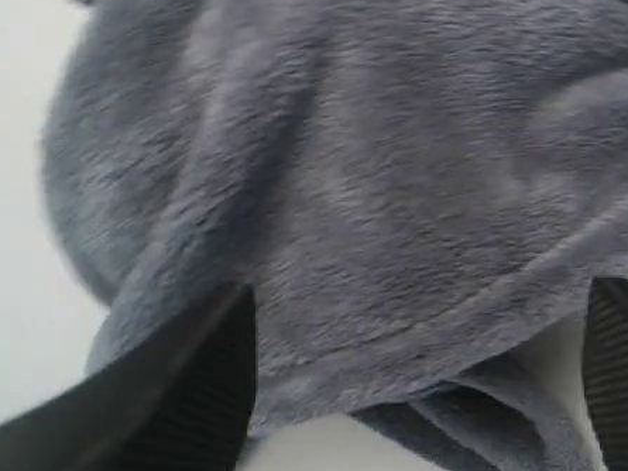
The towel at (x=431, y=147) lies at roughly 20 cm from the camera.
